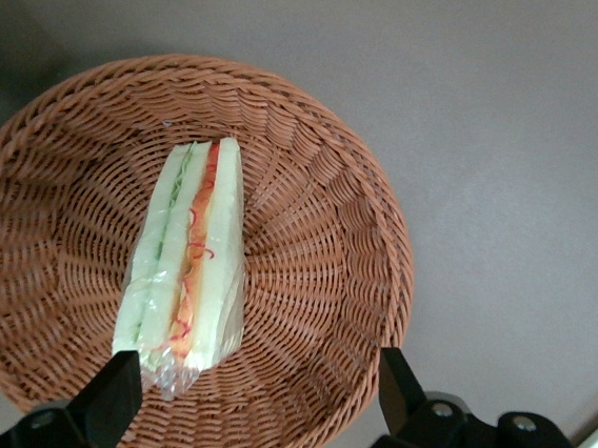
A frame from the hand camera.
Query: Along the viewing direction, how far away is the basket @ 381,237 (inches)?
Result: Close to 10.3 inches.
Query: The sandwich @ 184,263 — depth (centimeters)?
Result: The camera is 21.8 centimeters from the sandwich @ 184,263.
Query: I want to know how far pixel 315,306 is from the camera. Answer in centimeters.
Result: Its depth is about 30.8 centimeters.
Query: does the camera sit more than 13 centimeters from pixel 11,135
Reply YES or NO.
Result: YES
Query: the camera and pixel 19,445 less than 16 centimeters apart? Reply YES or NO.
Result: YES
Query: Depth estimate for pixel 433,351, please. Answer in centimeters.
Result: The depth is 33.8 centimeters.
